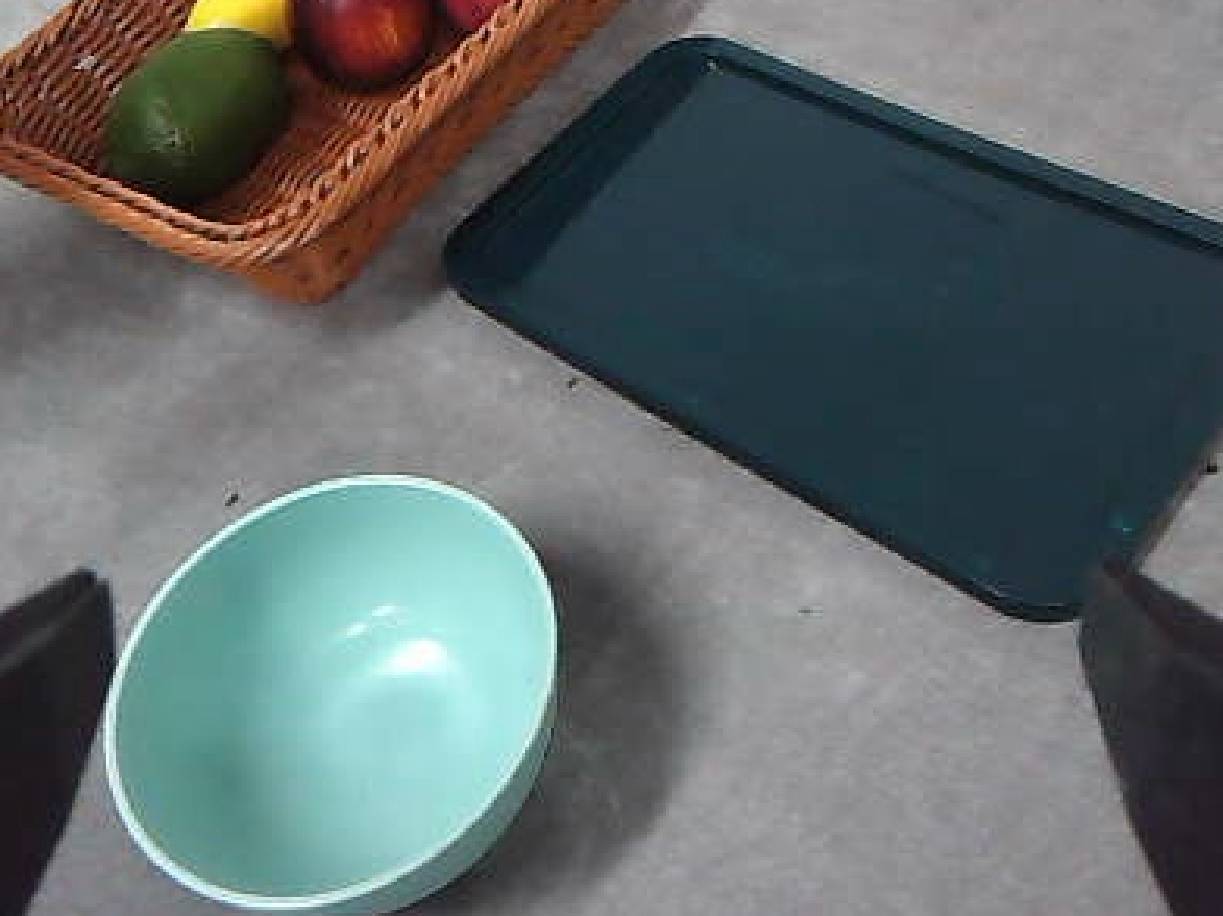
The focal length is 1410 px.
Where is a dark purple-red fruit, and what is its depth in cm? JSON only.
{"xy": [361, 7], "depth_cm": 57.0}
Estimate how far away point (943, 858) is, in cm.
36.0
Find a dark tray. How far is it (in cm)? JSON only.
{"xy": [871, 311], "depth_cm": 48.0}
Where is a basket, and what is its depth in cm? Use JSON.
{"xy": [511, 45], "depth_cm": 53.5}
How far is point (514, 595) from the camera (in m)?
0.39
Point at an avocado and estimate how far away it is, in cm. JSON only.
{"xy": [195, 114], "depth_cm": 54.3}
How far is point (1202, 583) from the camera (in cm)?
39.7
